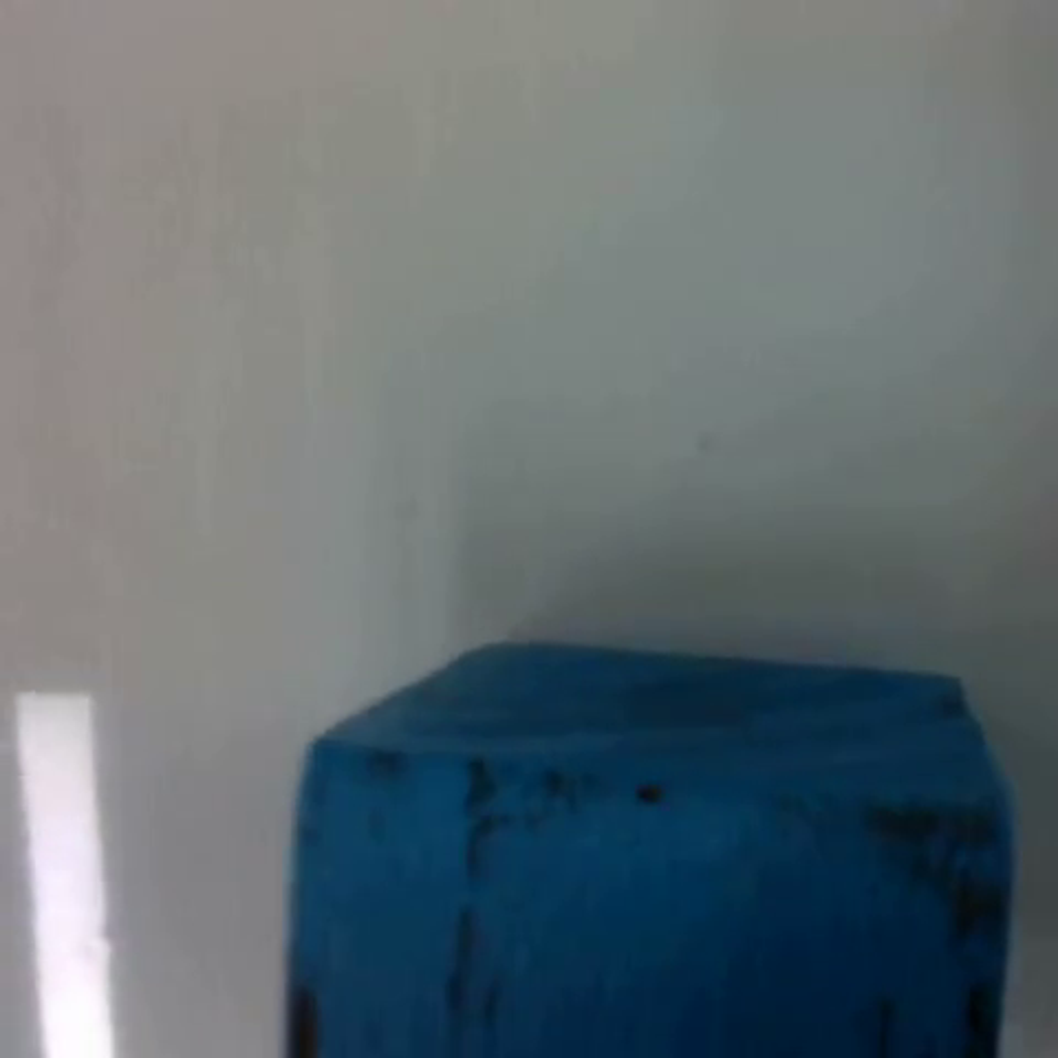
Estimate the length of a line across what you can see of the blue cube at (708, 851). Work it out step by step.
Physical size ~ 4.9 cm
Opposite edges: (296, 851), (1010, 851)
Apparent size = 1010 - 296 = 714 px
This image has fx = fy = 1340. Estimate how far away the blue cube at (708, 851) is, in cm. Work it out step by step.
Distance from the camera = focal length * physical size / apparent size = 1340 * 4.9 / 714 = 9.2 cm
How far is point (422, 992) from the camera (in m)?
0.09
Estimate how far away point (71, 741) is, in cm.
15.2
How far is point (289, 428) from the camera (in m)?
0.15
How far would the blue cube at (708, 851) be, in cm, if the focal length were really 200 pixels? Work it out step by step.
Distance from the camera = focal length * physical size / apparent size = 200 * 4.9 / 714 = 1.4 cm
